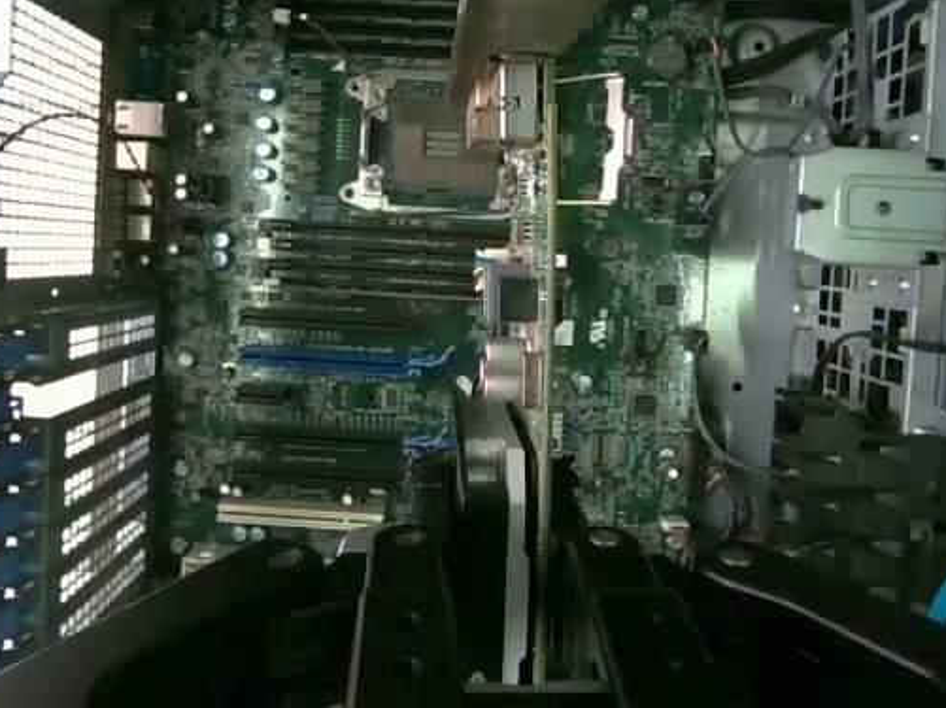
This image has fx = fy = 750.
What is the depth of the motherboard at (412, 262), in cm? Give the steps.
True size ≈ 28.7 cm
Edges: (161, 260), (705, 265)
Apparent size = √((705 − 161)² + (265 − 260)²) = 544 px
Distance = focal length × true size / apparent size = 750 × 28.7 / 544 = 39.6 cm
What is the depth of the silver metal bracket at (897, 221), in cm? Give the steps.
True size ≈ 4.8 cm
Edges: (897, 151), (897, 267)
Apparent size = 267 − 151 = 116 px
Distance = focal length × true size / apparent size = 750 × 4.8 / 116 = 31.0 cm
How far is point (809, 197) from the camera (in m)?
0.308
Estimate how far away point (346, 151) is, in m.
0.391
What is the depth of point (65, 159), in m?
0.328
